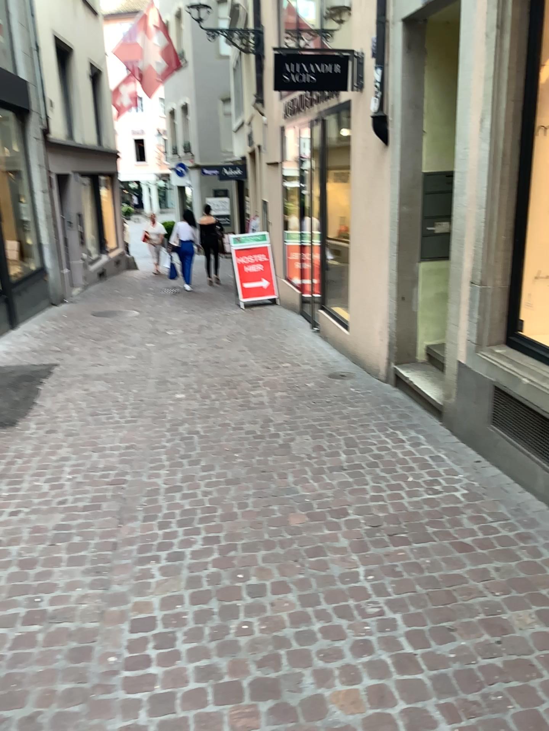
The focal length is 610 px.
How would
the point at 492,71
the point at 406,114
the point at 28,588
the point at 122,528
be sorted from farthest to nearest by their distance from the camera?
the point at 406,114 → the point at 492,71 → the point at 122,528 → the point at 28,588

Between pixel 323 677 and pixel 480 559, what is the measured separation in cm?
95

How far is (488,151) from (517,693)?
2.65 metres

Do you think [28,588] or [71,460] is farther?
[71,460]

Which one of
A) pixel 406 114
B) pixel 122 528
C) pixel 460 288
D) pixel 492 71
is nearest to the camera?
pixel 122 528

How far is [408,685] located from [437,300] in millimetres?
3167

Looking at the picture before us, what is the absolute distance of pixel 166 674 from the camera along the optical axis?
2061 mm

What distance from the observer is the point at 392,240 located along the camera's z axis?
15.9ft

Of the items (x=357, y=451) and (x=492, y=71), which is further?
(x=357, y=451)

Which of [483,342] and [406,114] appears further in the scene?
[406,114]

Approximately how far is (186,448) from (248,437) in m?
0.44

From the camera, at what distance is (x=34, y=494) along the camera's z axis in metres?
3.46

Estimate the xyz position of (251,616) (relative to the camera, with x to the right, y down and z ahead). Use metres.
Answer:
(-0.08, 0.99, 2.32)

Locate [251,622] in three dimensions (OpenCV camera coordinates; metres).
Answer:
(-0.08, 1.00, 2.29)

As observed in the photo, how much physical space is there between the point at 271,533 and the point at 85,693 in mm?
1140

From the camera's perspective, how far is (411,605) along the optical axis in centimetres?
233

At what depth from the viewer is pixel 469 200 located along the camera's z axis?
139 inches

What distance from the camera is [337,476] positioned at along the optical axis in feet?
11.5

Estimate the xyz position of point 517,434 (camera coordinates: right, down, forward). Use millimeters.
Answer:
(1310, 411, 3260)

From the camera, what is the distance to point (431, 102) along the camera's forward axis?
4762mm

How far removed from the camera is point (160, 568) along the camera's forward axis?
2682mm

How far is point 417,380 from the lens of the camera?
4781mm

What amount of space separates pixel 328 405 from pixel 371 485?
4.59ft
